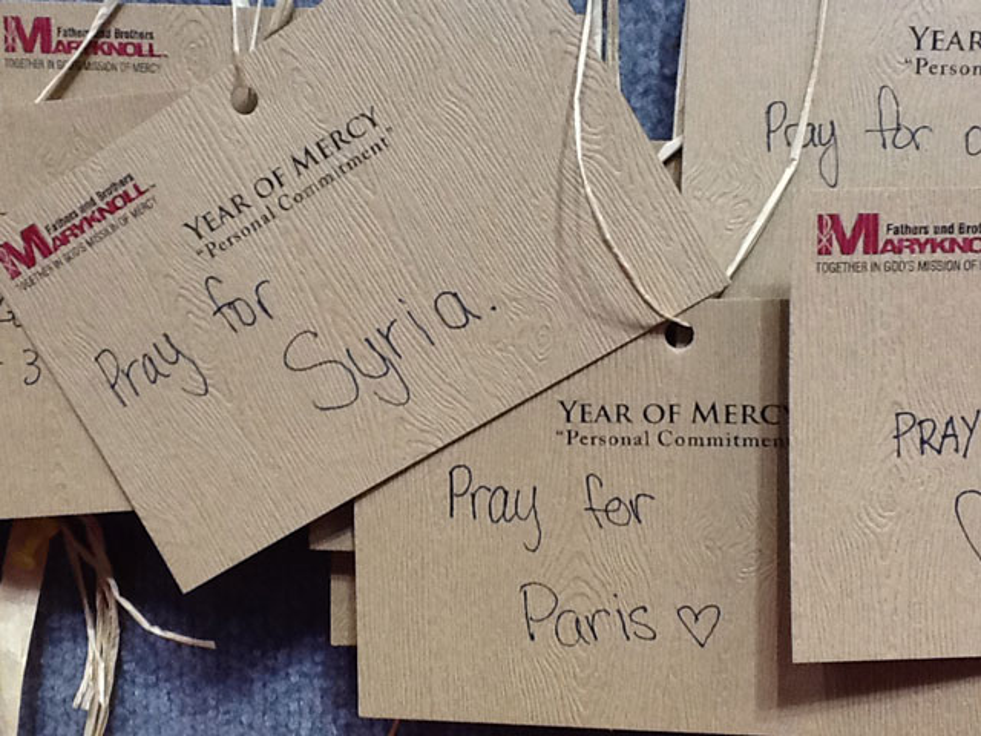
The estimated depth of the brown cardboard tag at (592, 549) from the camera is 23.3 centimeters.
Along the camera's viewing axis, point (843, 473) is 22.1 centimeters out.
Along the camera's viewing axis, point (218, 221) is 22.8 centimeters out.
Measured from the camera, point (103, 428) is 23.3 centimeters away.
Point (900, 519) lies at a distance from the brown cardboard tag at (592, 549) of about 4.9 centimeters.
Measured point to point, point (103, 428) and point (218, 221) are 3.9 centimeters apart.
